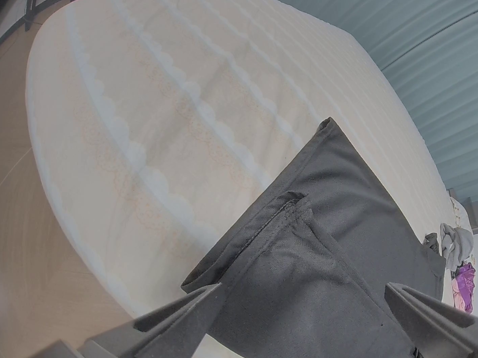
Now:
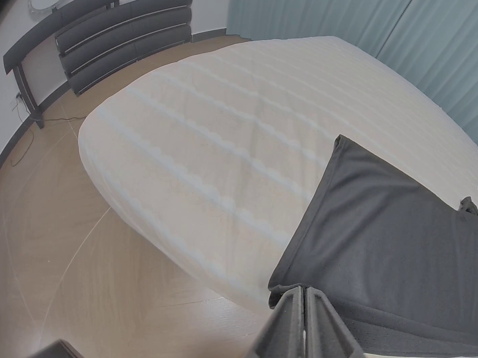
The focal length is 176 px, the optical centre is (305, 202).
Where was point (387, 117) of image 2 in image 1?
[379, 125]
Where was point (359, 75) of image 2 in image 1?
[362, 75]
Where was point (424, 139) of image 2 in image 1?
[407, 161]
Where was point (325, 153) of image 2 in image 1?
[305, 132]
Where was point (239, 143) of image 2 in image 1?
[193, 76]
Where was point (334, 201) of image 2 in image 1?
[299, 198]
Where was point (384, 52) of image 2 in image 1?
[391, 69]
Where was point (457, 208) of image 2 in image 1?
[422, 242]
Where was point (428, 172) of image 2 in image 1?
[405, 197]
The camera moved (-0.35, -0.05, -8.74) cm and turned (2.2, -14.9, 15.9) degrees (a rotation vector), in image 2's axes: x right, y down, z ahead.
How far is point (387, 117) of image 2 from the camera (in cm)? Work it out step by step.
In image 1: (379, 125)
Lens distortion: too large to triangulate
Depth ~ 48.1 cm
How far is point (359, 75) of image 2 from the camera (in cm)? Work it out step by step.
In image 1: (362, 75)
Lens distortion: too large to triangulate
Depth ~ 60.0 cm
